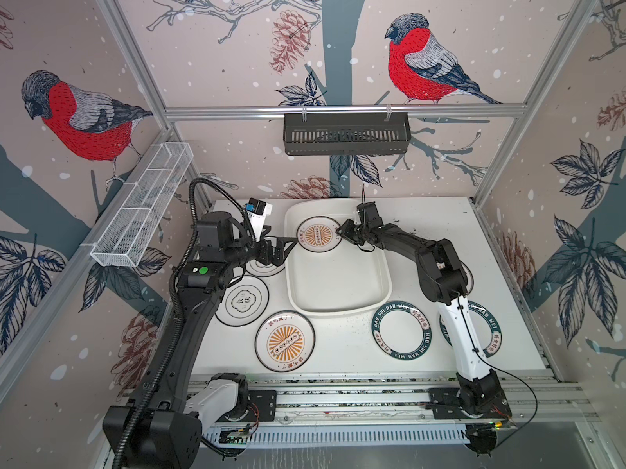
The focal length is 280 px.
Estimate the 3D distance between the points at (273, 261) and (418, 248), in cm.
35.0
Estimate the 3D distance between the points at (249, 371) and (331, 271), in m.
0.393
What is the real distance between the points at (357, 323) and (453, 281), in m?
0.361
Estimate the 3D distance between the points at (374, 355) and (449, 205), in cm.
71.7
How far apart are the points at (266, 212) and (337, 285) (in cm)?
43.6
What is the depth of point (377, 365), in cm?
81.8
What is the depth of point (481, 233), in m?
1.126
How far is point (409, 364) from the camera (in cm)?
81.3
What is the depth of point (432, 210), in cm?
119.4
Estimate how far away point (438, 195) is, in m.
1.258
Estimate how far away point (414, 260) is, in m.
0.664
